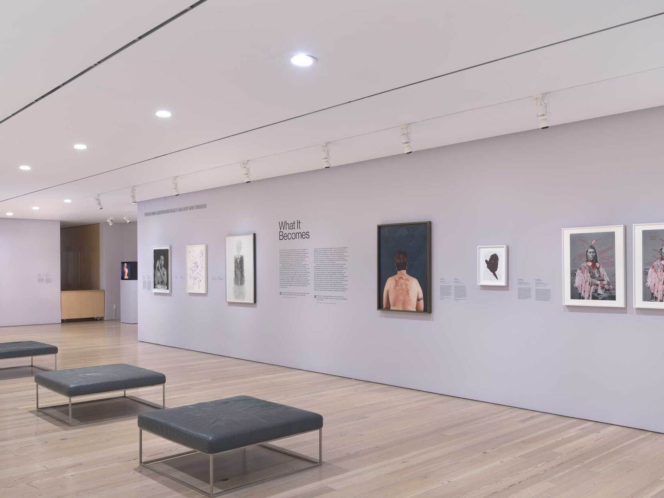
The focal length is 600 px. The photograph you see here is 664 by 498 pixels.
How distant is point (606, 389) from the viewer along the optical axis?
258 inches

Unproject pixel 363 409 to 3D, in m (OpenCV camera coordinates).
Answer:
(0.39, 1.98, 7.28)

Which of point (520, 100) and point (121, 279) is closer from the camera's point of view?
point (520, 100)

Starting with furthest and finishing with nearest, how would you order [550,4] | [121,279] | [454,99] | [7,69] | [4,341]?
[121,279]
[4,341]
[454,99]
[7,69]
[550,4]

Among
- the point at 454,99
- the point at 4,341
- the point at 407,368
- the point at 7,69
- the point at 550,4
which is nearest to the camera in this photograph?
the point at 550,4

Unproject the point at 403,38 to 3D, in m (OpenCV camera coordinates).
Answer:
(0.54, -1.59, 4.59)

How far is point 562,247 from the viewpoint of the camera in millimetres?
6956

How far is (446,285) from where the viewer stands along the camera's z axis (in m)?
8.17

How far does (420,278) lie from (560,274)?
202 centimetres

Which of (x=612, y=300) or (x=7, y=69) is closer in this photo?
(x=7, y=69)

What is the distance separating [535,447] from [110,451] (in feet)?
13.5

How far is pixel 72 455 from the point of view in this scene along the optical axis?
5591mm

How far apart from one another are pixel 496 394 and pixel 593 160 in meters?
3.07

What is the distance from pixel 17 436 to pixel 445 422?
461 centimetres

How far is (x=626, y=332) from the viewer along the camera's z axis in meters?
6.42

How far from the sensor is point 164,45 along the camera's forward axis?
4.72 m

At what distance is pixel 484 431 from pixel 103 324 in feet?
54.1

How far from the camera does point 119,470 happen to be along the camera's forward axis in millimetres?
5168

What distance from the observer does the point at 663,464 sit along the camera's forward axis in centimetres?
518

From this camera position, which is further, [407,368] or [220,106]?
[407,368]

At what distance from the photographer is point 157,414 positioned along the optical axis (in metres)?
5.21

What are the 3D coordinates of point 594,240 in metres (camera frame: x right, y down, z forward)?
(2.92, -0.09, 6.67)

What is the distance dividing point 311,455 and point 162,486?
1387 millimetres
